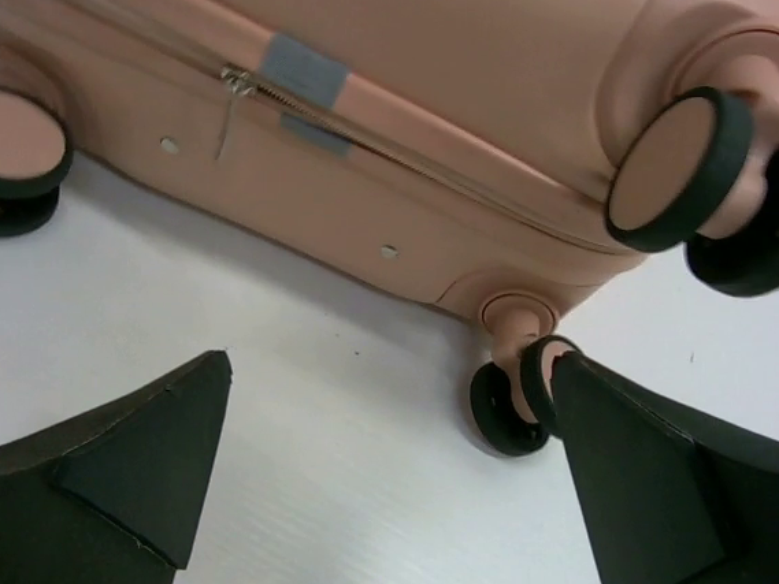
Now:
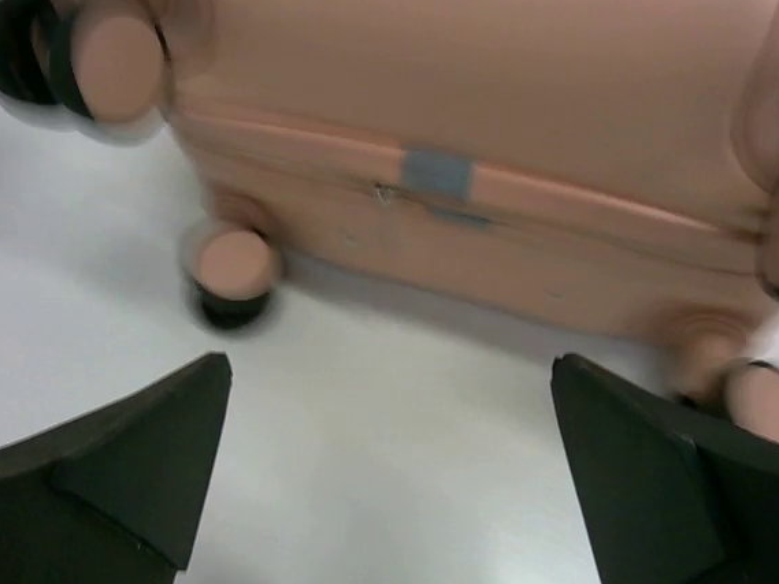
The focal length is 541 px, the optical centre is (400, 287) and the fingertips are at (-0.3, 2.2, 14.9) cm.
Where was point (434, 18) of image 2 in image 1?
out of view
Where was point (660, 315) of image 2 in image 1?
[484, 286]
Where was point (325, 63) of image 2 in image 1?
out of view
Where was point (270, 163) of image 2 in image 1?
[92, 8]
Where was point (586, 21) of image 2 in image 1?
out of view
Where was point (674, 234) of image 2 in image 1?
[529, 189]
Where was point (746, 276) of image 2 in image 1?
[582, 250]
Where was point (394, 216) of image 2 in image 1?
[235, 121]
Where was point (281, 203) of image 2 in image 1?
[88, 73]
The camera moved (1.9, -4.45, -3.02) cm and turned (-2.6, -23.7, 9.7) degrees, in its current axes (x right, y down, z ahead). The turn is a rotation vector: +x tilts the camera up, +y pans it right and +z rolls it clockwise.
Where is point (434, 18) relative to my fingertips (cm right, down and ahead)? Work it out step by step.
In image 1: out of view, so can't triangulate
Estimated depth ≈ 18.8 cm
Right of the camera = (x − centre x) × depth / focal length = (434 − 400) × 18.8 / 541 = 1.2 cm
Down from the camera = (y − centre y) × depth / focal length = (18 − 287) × 18.8 / 541 = -9.3 cm
Offset = (right, down, depth) − fingertips = (1.2, -9.3, 18.8) − (-0.3, 2.2, 14.9) = (1.5, -11.5, 3.9) cm
Between the fingers? no
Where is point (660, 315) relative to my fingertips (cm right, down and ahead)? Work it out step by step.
In image 1: (484, 286)
Lens distortion: small
Corrected for the turn = (484, 286) rotated by (2.6, 23.7, -9.7) degrees = (740, 221)
Shift in y = 221 − 315 = -94 px
Pixels from centre = 221 − 287 = -66 px
Depth = (focal length × move down − pixels from centre × move ahead) / shift = (541 × (-4.45) − (-66) × (-3.02)) / (-94) = (-2407.45 − 199.32) / (-94) = -2606.77 / (-94) = 27.7 cm
Right of the camera ≈ 13.5 cm
Down from the camera ≈ 1.5 cm
Offset = (right, down, depth) − fingertips = (13.5, 1.5, 27.7) − (-0.3, 2.2, 14.9) = (13.8, -0.7, 12.8) cm
Between the fingers? no
